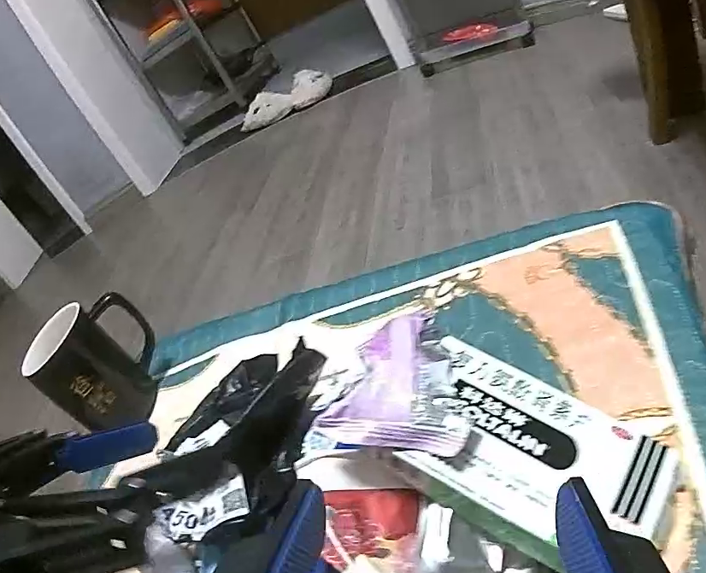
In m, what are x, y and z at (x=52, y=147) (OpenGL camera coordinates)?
(-1.303, 0.633, -1.946)

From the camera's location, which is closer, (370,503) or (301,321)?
(370,503)

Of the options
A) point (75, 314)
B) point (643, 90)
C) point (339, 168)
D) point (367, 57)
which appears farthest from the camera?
point (367, 57)

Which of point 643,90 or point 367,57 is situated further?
point 367,57

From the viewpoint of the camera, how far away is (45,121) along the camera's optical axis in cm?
186.0

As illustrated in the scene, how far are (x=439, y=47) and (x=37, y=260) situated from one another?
2419mm

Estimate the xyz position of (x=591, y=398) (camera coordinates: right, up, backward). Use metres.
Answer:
(0.125, -0.058, -0.253)

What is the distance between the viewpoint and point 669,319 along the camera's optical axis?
259 millimetres

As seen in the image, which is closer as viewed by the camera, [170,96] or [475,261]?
[475,261]

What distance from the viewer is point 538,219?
75.6 centimetres

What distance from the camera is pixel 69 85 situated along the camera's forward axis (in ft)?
5.720

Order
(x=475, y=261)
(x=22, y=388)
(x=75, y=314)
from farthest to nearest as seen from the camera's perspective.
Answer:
(x=22, y=388) → (x=75, y=314) → (x=475, y=261)

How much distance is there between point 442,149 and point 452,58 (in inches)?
22.53

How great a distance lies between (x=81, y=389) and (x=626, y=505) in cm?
41.1

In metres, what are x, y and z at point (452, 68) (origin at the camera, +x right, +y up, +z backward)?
(0.265, 0.644, -1.428)

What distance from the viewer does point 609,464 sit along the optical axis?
0.194 meters

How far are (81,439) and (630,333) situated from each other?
303mm

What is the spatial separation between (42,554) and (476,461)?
169 millimetres

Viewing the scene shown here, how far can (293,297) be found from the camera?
0.463 meters

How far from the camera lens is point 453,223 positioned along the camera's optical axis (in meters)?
0.849

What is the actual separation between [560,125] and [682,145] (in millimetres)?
259

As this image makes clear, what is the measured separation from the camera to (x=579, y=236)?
1.125ft

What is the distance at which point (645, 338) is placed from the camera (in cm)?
25.9
